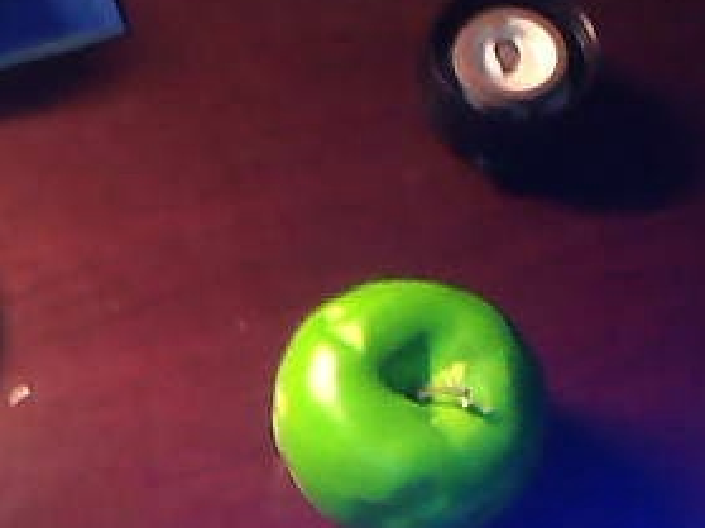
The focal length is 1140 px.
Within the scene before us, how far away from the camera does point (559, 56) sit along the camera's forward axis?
1.411ft

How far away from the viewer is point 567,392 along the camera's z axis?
40.7 cm

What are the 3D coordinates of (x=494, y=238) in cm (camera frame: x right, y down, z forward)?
(5.2, -0.9, 43.6)

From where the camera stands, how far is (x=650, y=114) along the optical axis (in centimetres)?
47.1

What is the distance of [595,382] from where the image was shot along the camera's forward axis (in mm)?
409

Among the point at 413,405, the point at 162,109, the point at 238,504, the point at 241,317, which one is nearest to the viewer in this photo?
the point at 413,405

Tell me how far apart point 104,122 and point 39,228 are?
0.05m

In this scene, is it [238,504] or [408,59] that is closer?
[238,504]

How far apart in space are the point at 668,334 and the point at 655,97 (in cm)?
10.6

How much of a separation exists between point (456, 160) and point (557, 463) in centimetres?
12.6

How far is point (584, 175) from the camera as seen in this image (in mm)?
454

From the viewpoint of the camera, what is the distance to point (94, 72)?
0.46 meters

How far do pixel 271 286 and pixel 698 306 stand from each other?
0.15m

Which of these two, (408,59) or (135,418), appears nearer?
(135,418)

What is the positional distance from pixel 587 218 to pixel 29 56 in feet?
0.75

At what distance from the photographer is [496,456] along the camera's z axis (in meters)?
0.31

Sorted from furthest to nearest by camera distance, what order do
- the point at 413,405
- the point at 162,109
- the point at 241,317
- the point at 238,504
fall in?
the point at 162,109, the point at 241,317, the point at 238,504, the point at 413,405

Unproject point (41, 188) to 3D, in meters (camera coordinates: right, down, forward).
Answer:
(-0.119, -0.029, 0.431)

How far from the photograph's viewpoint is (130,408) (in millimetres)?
389

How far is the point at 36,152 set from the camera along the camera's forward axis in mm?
439

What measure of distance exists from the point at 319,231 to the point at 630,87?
142 millimetres

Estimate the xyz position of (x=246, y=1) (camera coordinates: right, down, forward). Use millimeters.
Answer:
(-45, -111, 487)
